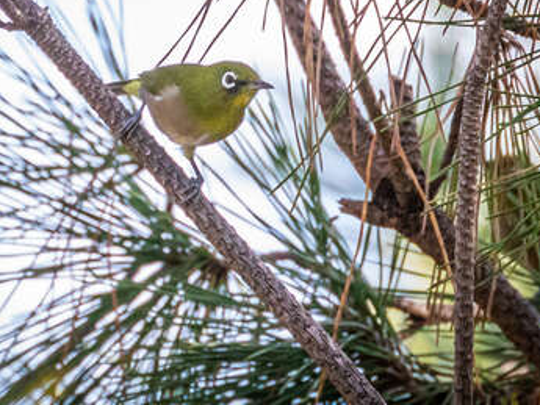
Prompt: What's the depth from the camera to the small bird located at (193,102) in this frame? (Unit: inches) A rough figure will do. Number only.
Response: 25

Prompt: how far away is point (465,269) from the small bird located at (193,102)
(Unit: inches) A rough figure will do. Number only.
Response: 10

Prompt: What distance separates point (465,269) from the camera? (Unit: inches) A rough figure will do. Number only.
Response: 16

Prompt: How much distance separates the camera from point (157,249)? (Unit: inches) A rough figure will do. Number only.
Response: 21

